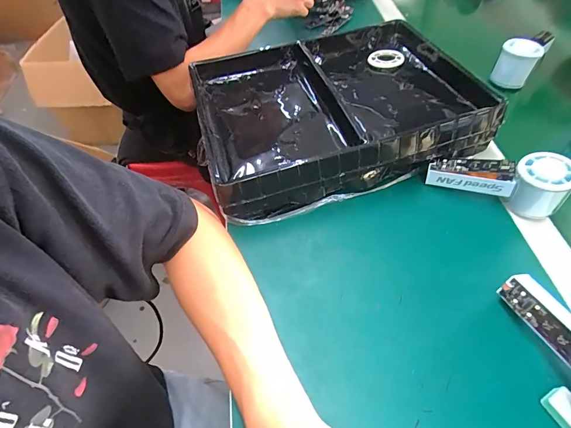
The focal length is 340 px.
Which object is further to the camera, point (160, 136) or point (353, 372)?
point (160, 136)

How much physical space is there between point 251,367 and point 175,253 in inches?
5.41

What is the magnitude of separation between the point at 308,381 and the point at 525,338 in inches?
8.36

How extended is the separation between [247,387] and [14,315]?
6.89 inches

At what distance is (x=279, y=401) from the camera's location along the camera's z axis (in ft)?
0.92

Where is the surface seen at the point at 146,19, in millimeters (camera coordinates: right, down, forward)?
(-213, -298, 521)

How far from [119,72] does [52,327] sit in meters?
0.52

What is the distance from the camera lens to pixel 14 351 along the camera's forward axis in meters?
0.21

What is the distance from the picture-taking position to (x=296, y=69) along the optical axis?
557 mm

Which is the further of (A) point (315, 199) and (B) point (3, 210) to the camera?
(A) point (315, 199)

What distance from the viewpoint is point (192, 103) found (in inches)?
23.48

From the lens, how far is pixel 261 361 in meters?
0.30

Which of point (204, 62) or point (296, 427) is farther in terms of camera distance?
point (204, 62)

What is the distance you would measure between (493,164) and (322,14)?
0.55 m

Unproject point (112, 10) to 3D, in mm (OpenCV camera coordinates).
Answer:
(-266, -313, 524)

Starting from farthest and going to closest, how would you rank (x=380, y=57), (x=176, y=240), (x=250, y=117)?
(x=380, y=57), (x=250, y=117), (x=176, y=240)

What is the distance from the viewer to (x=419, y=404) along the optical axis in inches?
12.13

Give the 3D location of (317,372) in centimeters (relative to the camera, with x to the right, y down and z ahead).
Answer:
(3.1, 15.3, 32.8)

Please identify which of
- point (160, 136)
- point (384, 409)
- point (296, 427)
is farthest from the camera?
point (160, 136)

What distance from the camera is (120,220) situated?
28.6 cm

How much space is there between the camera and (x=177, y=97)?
0.60 m

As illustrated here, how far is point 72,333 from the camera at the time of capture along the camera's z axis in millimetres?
260

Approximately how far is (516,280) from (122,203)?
1.237 feet
